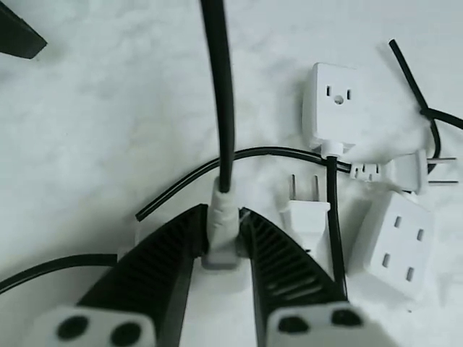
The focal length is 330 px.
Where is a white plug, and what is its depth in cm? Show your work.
Pixel: (391, 252)
Endpoints: (380, 296), (406, 198)
Apparent size = √((406 − 380)² + (296 − 198)²) = 101 px
True size ≈ 5.1 cm
Distance from the camera = focal length × true size / apparent size = 330 × 5.1 / 101 = 16.7 cm
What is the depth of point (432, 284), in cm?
17.1
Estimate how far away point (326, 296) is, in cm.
8.5
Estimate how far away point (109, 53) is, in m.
0.20
